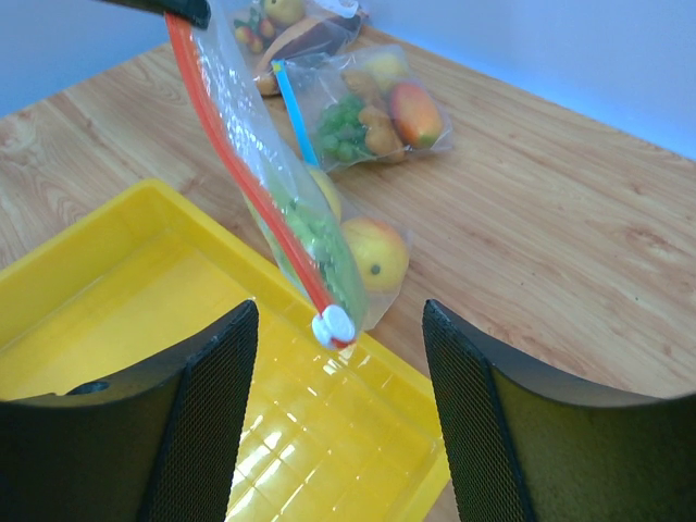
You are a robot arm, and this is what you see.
Centering the tool tip on the zip-top bag at x=273, y=186 calls for a sideways translation of 3.3 cm to the left.
The z-distance from the camera to the zip-top bag at x=273, y=186 is 20.7 cm.
In the pointing direction, the distance still to close between the jaws and the yellow tray at x=131, y=303 is 14.3 cm.
From the end effector fingertips to the white slider at x=334, y=324 it is 2.6 cm.
In this image, the yellow tray at x=131, y=303 sits on the gripper's left.
